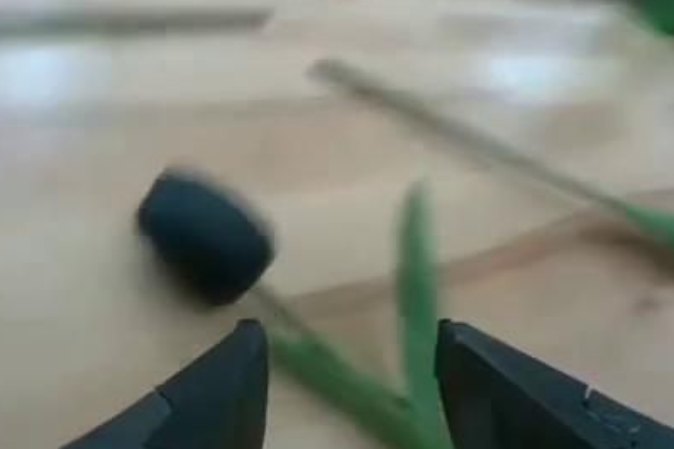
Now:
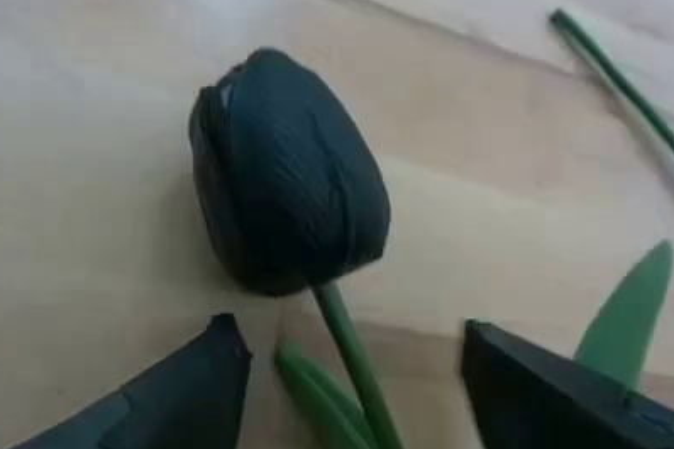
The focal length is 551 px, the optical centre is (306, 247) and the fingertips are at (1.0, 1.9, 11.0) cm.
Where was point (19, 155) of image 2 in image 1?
[40, 285]
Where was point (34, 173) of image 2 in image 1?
[54, 292]
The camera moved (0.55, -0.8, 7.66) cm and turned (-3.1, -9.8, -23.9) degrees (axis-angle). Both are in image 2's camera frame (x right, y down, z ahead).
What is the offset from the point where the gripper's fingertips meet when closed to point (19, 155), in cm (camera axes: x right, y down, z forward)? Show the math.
Same point in image 1: (40, 285)
Lens distortion: small
With the camera's turn undone = (40, 285) rotated by (3.1, 9.8, 23.9) degrees = (158, 169)
Shift in x = 158 - 19 = 139 px
Pixels from centre = 158 - 306 = -148 px
Depth = (focal length * move right - pixels from centre * move ahead) / shift = (551 * 0.55 - (-148) * 7.66) / 139 = (303.05 - (-1133.68)) / 139 = 1436.73 / 139 = 10.3 cm
Right of the camera = (x - centre x) * depth / focal length = (19 - 306) * 10.3 / 551 = -5.4 cm
Down from the camera = (y - centre y) * depth / focal length = (155 - 247) * 10.3 / 551 = -1.7 cm
From the fingertips = (right, down, depth) - fingertips = (-5.4, -1.7, 10.3) - (1.0, 1.9, 11.0) = (-6.4, -3.6, -0.7) cm
Between the fingers? no
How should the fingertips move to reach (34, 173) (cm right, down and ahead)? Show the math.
Same point in image 1: (54, 292)
Lens distortion: small
With the camera's turn undone = (54, 292) rotated by (3.1, 9.8, 23.9) degrees = (167, 180)
Shift in x = 167 - 34 = 133 px
Pixels from centre = 167 - 306 = -139 px
Depth = (focal length * move right - pixels from centre * move ahead) / shift = (551 * 0.55 - (-139) * 7.66) / 133 = (303.05 - (-1064.74)) / 133 = 1367.79 / 133 = 10.3 cm
Right of the camera = (x - centre x) * depth / focal length = (34 - 306) * 10.3 / 551 = -5.1 cm
Down from the camera = (y - centre y) * depth / focal length = (173 - 247) * 10.3 / 551 = -1.4 cm
From the fingertips = (right, down, depth) - fingertips = (-5.1, -1.4, 10.3) - (1.0, 1.9, 11.0) = (-6.1, -3.3, -0.7) cm
Between the fingers? no
